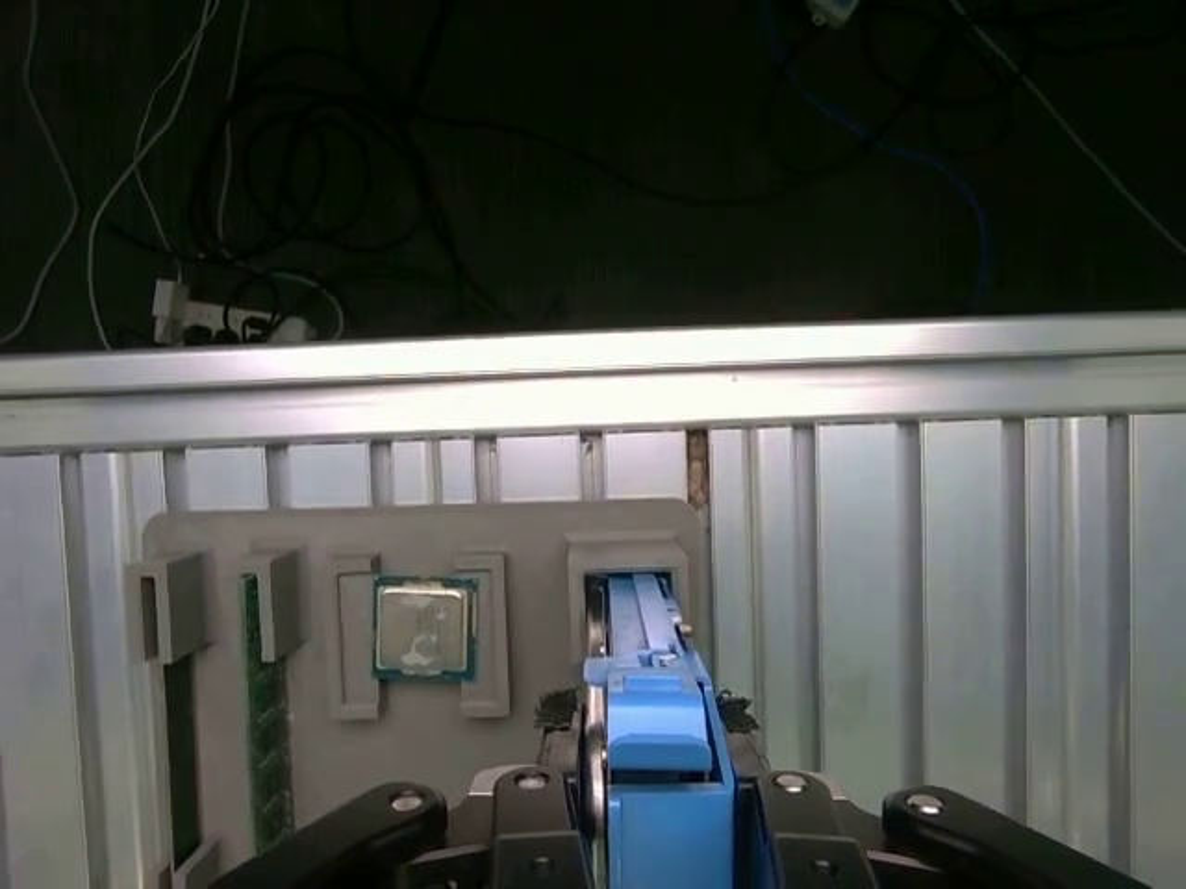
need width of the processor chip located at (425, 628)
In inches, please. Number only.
1.4
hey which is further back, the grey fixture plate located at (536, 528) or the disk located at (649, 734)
grey fixture plate
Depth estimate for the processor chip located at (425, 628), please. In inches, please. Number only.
10.2
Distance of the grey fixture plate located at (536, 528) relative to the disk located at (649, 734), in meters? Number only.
0.152
